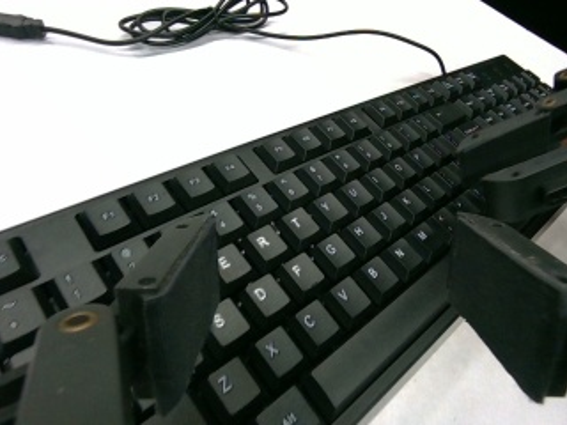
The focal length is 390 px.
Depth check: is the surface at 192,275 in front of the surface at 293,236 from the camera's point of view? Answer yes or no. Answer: yes
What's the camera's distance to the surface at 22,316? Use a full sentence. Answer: The range from the camera to the surface at 22,316 is 12.5 cm.
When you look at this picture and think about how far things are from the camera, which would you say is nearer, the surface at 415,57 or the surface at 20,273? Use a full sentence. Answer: The surface at 415,57 and the surface at 20,273 differ in depth, and the closer of them is the surface at 20,273.
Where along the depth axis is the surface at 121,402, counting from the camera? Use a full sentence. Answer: The distance from the camera to the surface at 121,402 is 4.9 cm.
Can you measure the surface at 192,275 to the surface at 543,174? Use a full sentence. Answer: The estimated distance from the surface at 543,174 to the surface at 192,275 is 13.6 cm.
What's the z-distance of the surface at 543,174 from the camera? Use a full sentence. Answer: The camera is separated from the surface at 543,174 by 14.2 cm.
